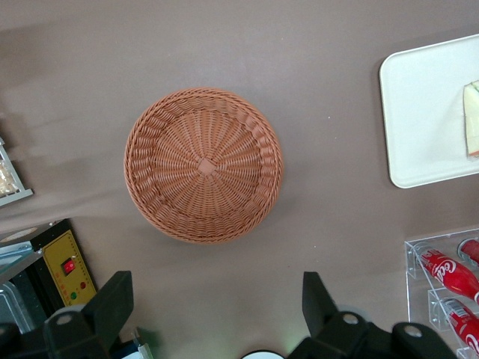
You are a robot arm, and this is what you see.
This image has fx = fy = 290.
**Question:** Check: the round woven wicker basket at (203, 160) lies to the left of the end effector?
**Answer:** Yep

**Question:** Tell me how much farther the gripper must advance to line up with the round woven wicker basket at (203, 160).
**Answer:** Roughly 16.7 inches.

